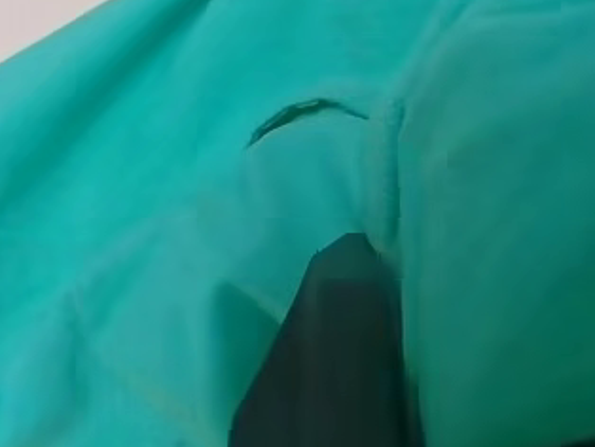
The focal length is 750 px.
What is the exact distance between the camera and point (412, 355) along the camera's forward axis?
0.07 meters

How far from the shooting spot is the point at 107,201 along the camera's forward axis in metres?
0.17

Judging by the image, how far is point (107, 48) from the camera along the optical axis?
6.84 inches

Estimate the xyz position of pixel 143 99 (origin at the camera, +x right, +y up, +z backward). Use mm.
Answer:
(-36, 29, -173)

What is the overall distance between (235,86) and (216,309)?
60mm

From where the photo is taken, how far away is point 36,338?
0.15 meters

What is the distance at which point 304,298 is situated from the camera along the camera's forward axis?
0.07 m

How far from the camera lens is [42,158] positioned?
0.573ft

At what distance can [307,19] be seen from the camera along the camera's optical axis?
0.15m

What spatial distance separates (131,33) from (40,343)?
7.3cm

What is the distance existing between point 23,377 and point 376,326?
10.4cm

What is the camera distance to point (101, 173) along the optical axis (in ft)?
0.56

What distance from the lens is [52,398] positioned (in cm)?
14.6

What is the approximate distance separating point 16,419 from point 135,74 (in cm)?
8.0

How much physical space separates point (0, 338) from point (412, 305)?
0.12 m

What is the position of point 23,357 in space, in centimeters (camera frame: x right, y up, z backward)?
(-5.5, -2.7, -15.2)

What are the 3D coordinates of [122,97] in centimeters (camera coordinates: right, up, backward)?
(-4.1, 3.0, -17.5)
